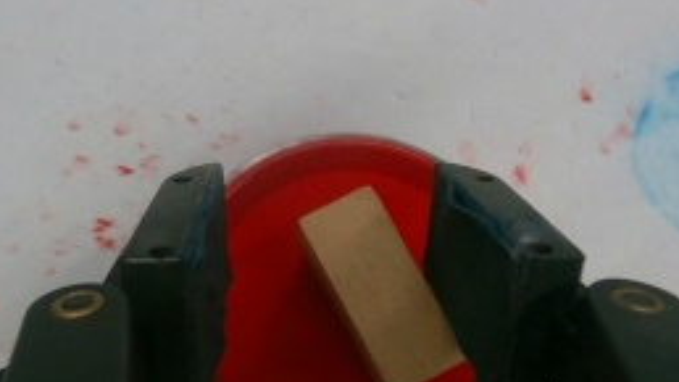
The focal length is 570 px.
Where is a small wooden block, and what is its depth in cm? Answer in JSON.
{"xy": [377, 291], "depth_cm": 10.4}
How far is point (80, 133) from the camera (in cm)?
14.8
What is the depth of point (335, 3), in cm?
15.7
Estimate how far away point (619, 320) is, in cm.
7.1
